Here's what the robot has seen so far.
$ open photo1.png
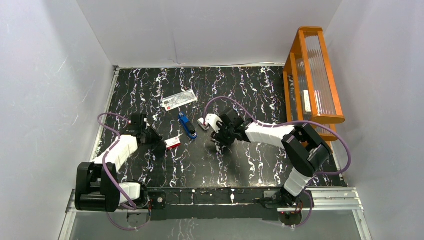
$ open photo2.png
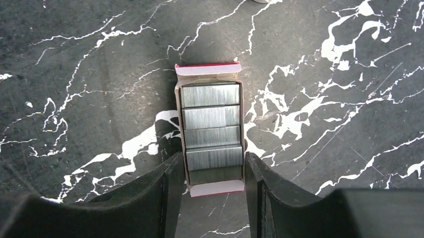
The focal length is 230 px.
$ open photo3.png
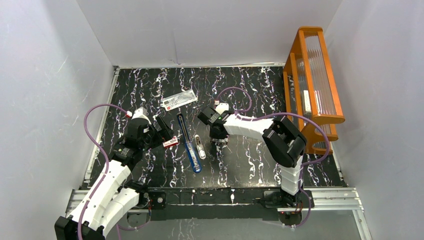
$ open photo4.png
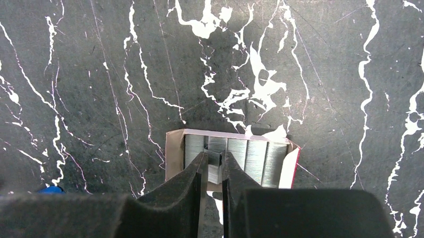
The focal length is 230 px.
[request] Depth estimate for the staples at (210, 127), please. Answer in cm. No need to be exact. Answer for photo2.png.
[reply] roughly 14 cm
